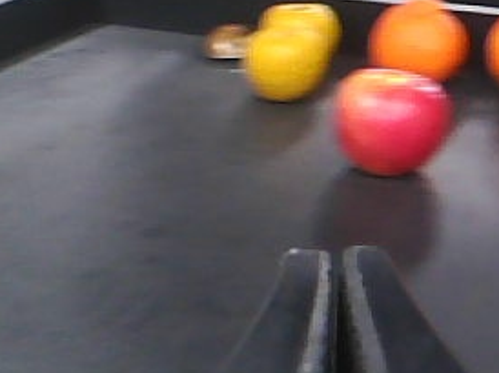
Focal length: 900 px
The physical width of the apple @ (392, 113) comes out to 4 inches.
